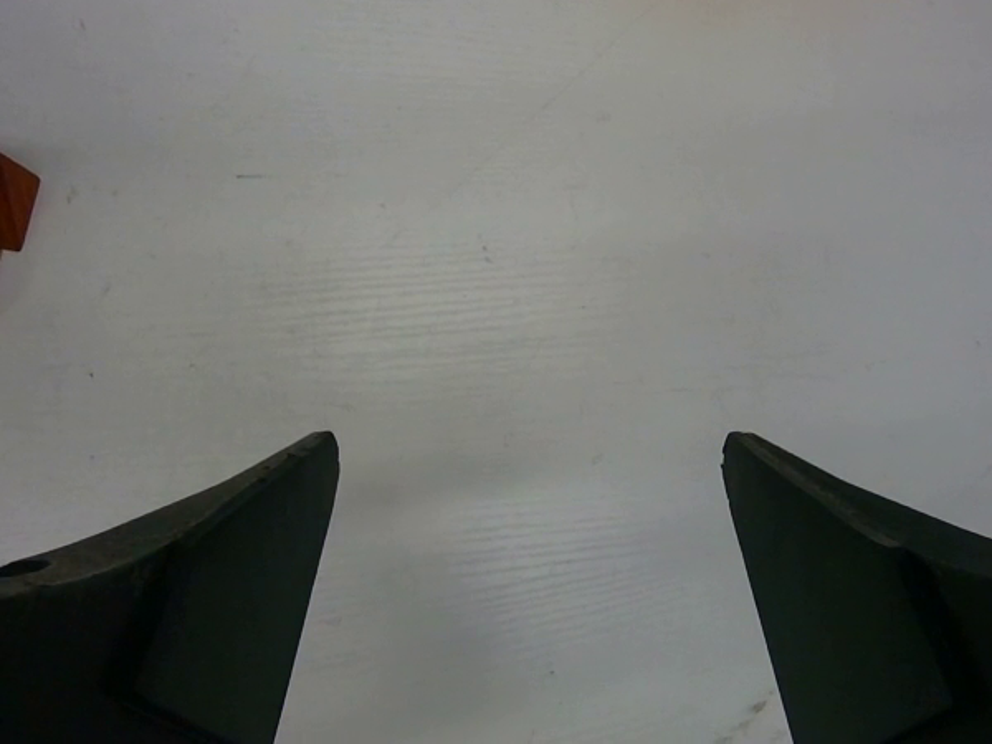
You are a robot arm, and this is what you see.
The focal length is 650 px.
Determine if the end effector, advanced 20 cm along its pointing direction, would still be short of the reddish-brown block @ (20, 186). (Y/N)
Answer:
N
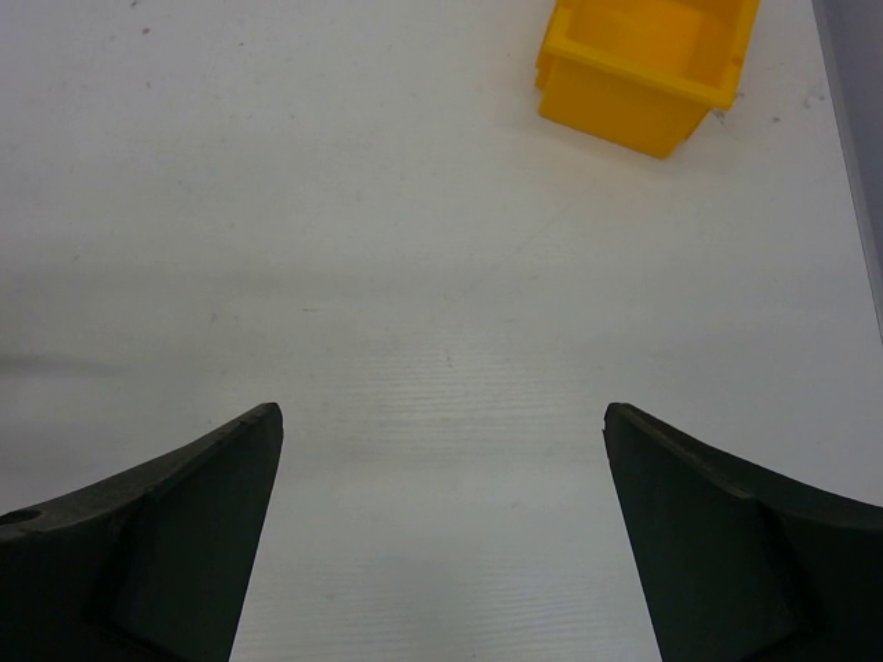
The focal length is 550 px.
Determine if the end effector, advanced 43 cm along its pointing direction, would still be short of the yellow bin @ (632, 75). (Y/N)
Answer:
N
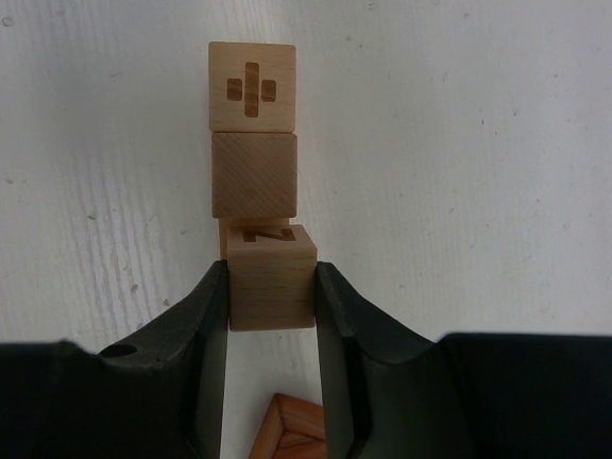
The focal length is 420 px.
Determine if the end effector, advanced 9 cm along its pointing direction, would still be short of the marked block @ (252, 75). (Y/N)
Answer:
N
